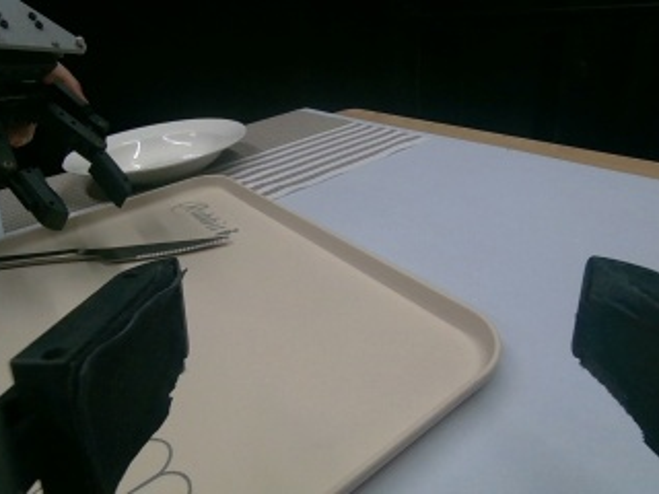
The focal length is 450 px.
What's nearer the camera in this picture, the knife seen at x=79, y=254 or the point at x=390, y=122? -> knife seen at x=79, y=254
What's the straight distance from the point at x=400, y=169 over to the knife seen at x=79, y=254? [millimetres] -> 317
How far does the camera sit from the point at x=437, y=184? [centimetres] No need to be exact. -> 44
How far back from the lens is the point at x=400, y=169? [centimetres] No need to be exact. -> 48
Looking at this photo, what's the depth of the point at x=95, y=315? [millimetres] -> 69
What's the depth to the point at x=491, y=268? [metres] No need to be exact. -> 0.31
